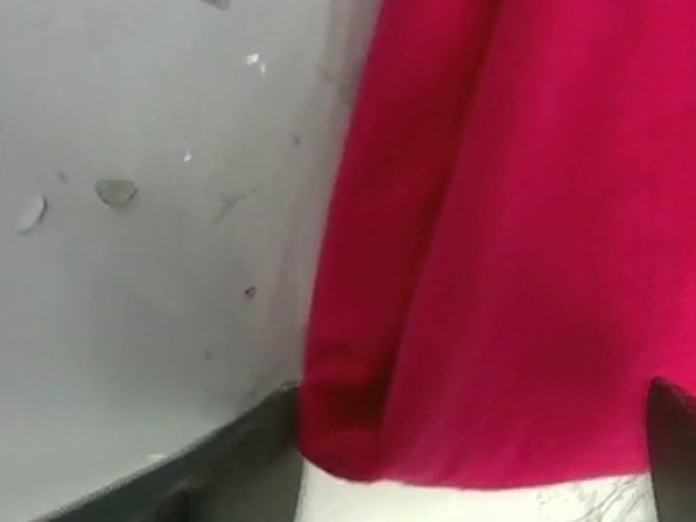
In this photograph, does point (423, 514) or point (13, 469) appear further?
point (423, 514)

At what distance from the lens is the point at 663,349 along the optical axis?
0.158 m

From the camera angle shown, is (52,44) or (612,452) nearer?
(52,44)

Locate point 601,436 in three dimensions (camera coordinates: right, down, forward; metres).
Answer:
(0.051, 0.035, 0.157)

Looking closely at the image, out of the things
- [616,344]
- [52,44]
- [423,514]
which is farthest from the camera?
[423,514]

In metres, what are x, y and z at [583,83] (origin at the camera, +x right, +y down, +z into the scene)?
(0.038, -0.029, 0.129)

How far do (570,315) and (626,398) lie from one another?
2.8cm

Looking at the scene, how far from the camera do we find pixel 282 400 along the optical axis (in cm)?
13.8

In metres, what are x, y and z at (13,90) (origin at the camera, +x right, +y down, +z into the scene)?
(-0.044, -0.023, 0.117)

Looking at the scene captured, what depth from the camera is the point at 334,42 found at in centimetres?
13.2

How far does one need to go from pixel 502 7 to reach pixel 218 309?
67 millimetres

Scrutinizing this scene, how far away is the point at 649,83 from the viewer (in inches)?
5.36

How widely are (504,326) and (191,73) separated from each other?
0.207 feet

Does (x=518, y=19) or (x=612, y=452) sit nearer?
(x=518, y=19)

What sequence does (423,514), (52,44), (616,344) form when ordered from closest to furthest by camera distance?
(52,44), (616,344), (423,514)

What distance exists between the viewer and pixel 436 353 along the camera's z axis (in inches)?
5.25

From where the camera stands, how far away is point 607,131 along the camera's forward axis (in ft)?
0.443

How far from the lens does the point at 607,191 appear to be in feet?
0.457

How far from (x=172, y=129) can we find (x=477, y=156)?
46mm

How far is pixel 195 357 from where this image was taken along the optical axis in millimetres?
143

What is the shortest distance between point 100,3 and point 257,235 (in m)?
0.042

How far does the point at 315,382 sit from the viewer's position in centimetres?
14.1

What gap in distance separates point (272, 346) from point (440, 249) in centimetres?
3.7
